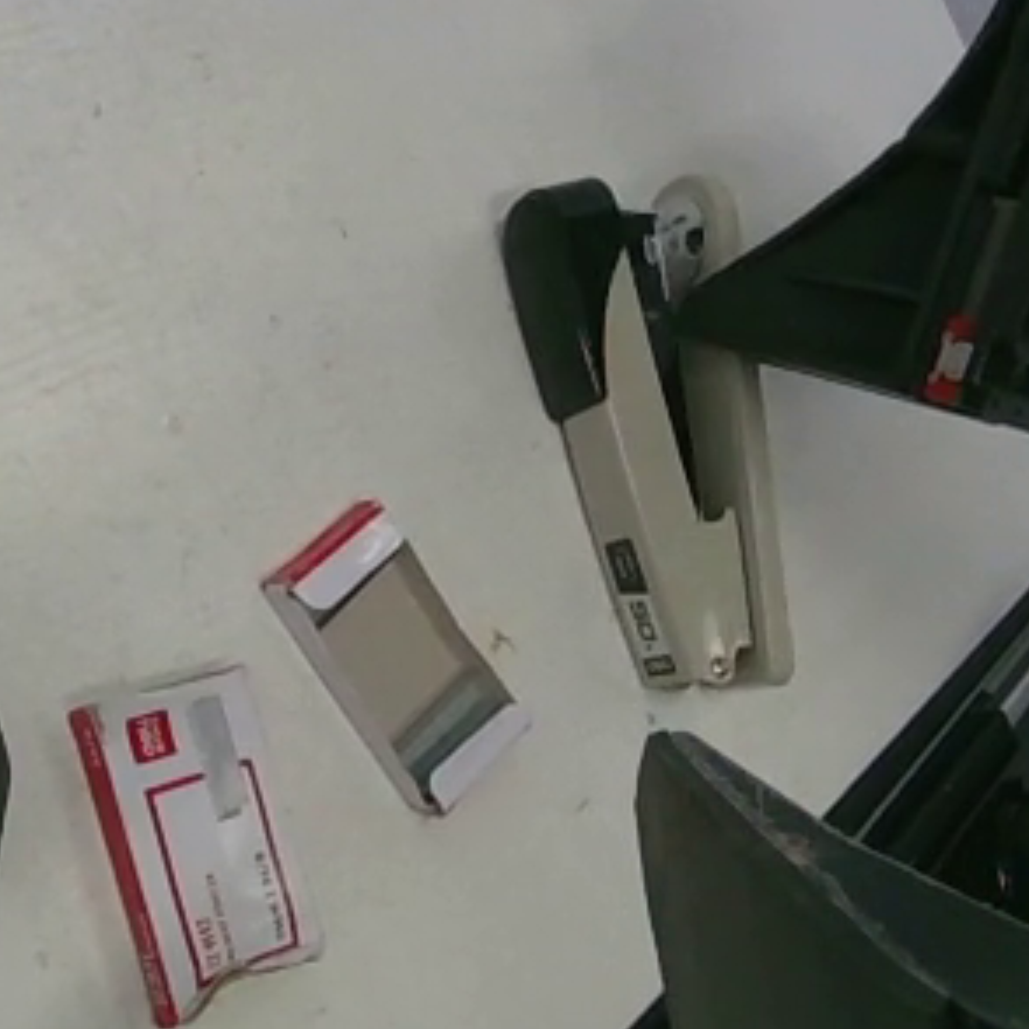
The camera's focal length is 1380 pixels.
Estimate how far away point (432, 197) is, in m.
0.384
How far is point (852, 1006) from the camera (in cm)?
8.3
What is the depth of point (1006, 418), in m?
0.334
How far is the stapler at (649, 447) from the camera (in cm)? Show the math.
Physical size ≈ 13.8 cm
Opposite edges: (614, 197), (683, 686)
Apparent size = √((683 − 614)² + (686 − 197)²) = 494 px
Distance = focal length × physical size / apparent size = 1380 × 13.8 / 494 = 38.6 cm
